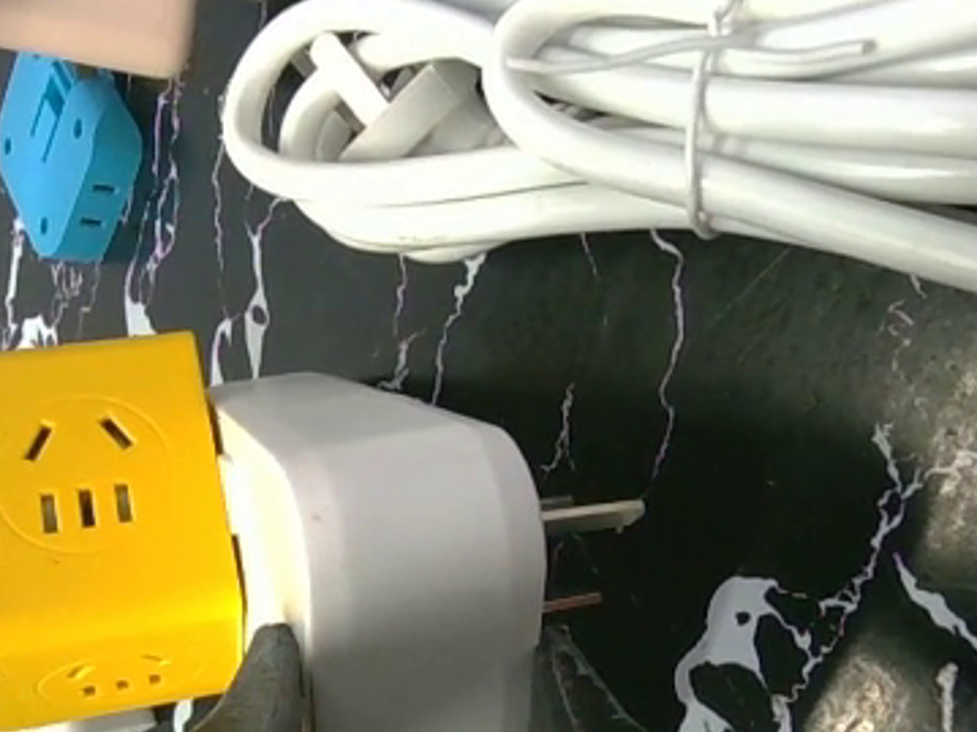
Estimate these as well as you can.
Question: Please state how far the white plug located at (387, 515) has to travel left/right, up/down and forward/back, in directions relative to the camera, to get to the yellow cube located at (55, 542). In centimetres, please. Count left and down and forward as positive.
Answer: 5.6, 0.4, 4.3

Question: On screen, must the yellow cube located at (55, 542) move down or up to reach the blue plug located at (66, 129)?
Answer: up

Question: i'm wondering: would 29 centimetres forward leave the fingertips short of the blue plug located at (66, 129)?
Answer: nope

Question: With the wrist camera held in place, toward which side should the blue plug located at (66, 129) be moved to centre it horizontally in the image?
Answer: right

